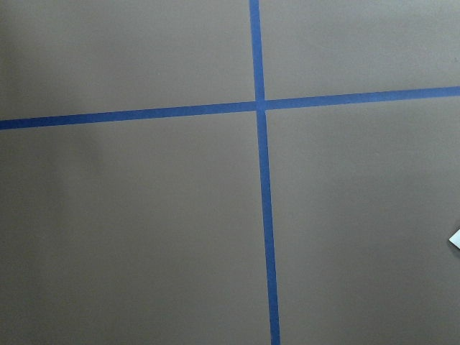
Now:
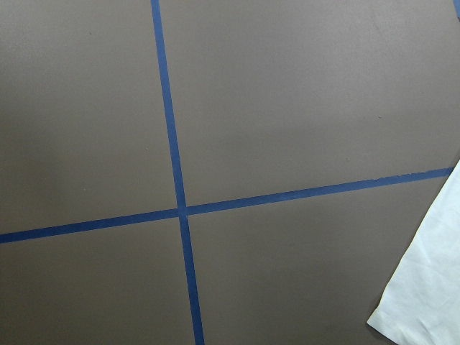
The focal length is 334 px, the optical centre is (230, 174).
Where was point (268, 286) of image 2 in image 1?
[346, 192]
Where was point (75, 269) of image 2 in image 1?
[147, 156]
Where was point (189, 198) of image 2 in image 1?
[269, 92]
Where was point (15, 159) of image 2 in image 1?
[87, 36]
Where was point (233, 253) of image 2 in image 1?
[312, 154]
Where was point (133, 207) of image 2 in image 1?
[208, 96]
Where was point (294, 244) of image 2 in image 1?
[380, 150]
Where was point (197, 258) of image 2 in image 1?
[272, 156]
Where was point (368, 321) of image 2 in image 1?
[451, 239]
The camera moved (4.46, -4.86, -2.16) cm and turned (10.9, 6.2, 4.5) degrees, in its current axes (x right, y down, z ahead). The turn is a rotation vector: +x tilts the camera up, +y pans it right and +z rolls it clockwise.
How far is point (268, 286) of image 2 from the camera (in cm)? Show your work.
Match in image 1: (346, 192)
Lens distortion: small
With the camera's turn undone = (346, 192) rotated by (-10.9, -6.2, -4.5) degrees = (313, 248)
Parallax in x = 313 - 268 = 45 px
Pixels from centre = 313 - 230 = 83 px
Depth = (focal length * move right - pixels from centre * move ahead) / parallax = (334 * 4.46 - 83 * (-2.16)) / 45 = (1489.64 - (-179.28)) / 45 = 1668.92 / 45 = 37.1 cm
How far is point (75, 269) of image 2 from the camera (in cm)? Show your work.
Match in image 1: (147, 156)
Lens distortion: small
With the camera's turn undone = (147, 156) rotated by (-10.9, -6.2, -4.5) degrees = (108, 229)
Parallax in y = 229 - 269 = -40 px
Pixels from centre = 229 - 174 = 55 px
Depth = (focal length * move down - pixels from centre * move ahead) / parallax = (334 * (-4.86) - 55 * (-2.16)) / (-40) = (-1623.24 - (-118.8)) / (-40) = -1504.44 / (-40) = 37.6 cm
